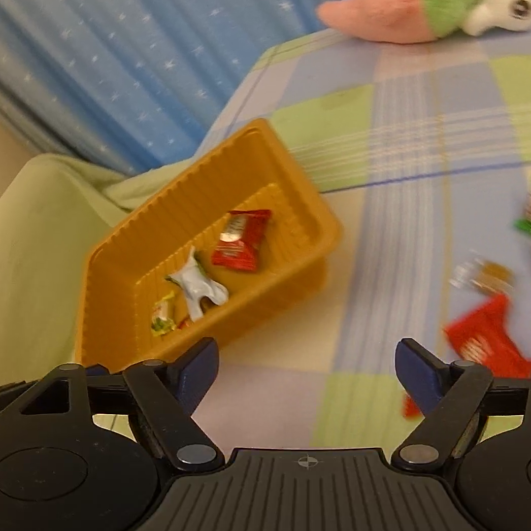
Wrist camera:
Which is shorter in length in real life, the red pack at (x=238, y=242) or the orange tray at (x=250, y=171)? the red pack
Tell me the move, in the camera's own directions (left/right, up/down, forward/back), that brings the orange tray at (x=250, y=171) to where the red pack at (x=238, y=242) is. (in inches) 0.0 inches left, 3.1 inches down, 2.4 inches back
